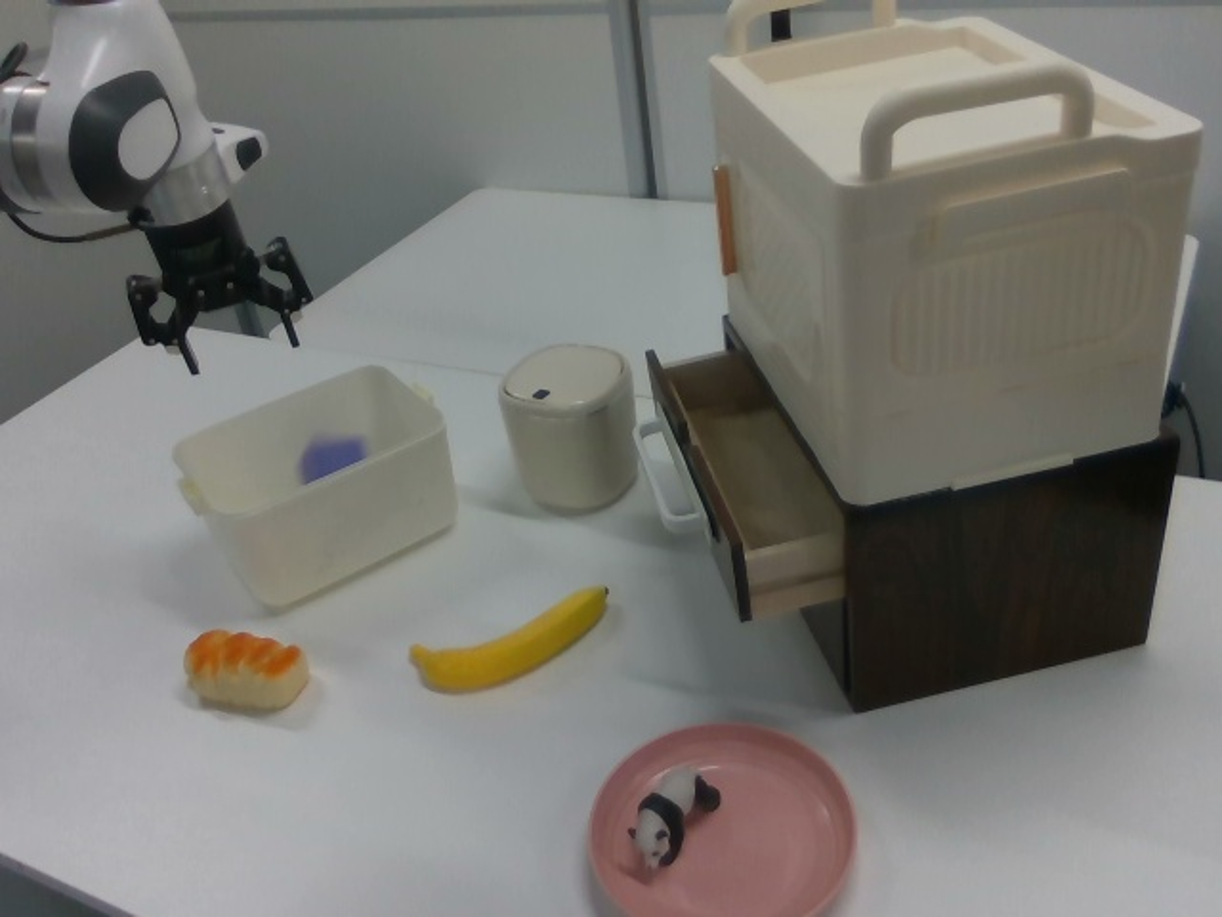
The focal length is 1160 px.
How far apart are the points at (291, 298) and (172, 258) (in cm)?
11.9
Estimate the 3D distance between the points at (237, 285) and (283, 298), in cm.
5.2
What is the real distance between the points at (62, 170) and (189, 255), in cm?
17.3
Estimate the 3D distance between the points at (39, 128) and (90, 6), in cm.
10.2
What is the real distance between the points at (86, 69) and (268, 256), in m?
0.244
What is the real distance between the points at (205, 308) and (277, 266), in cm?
7.6
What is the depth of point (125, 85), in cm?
82.6
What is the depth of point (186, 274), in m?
0.981
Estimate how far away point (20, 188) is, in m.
0.818
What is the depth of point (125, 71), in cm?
83.4
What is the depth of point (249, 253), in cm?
102.3
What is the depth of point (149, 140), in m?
0.839
